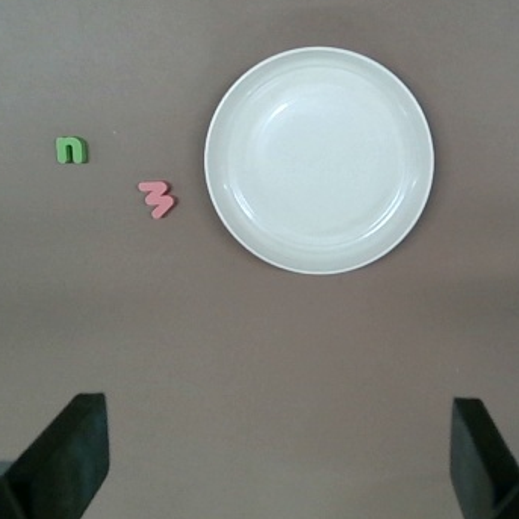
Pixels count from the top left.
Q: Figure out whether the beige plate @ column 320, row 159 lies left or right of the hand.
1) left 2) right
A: 2)
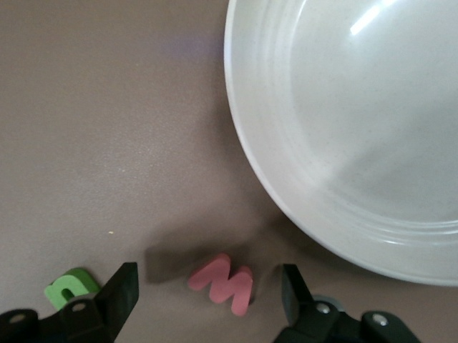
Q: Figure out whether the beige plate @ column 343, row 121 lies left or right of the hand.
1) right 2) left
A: 1)
